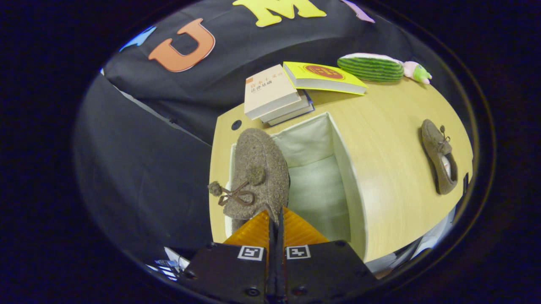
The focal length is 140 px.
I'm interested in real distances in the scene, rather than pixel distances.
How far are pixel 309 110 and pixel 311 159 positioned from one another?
0.210m

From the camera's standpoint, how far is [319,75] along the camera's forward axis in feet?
1.056

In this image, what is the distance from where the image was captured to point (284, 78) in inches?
14.99

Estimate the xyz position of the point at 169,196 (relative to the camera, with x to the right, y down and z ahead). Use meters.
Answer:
(-0.556, 0.237, 0.548)

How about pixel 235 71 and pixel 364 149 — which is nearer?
pixel 364 149

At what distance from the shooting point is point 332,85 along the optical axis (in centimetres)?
32.8

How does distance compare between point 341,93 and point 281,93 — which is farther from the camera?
point 341,93

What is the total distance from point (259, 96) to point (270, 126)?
13.5 centimetres

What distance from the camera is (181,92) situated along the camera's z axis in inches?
20.45

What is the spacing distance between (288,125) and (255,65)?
0.387 m

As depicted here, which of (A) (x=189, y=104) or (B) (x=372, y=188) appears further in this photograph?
(A) (x=189, y=104)

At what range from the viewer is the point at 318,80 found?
12.30 inches

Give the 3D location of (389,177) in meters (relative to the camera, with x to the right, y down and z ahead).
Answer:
(0.264, 0.052, 0.238)

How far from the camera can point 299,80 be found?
0.307 m

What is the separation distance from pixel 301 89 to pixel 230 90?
0.408m

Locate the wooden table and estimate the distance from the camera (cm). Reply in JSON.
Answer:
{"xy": [393, 139], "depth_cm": 26.6}

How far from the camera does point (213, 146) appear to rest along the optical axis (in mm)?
594

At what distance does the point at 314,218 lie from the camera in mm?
278
